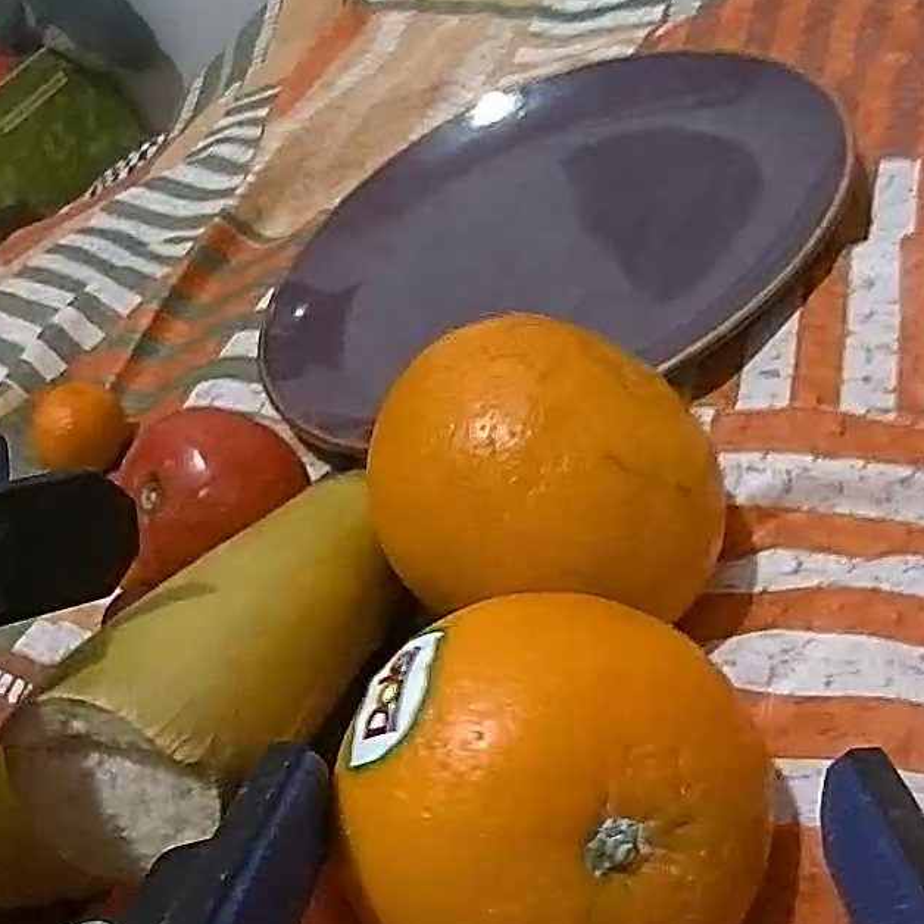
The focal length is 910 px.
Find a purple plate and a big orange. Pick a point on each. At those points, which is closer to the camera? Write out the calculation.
Purple plate: pixel (642, 202), depth ≈ 26.4 cm
Big orange: pixel (552, 786), depth ≈ 10.3 cm
Compare the depths: 10.3 < 26.4
Closer to the camera: big orange
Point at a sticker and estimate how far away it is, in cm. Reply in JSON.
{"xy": [396, 693], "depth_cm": 11.1}
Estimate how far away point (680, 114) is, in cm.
27.6
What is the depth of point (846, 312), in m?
0.203
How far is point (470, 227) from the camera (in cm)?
29.3
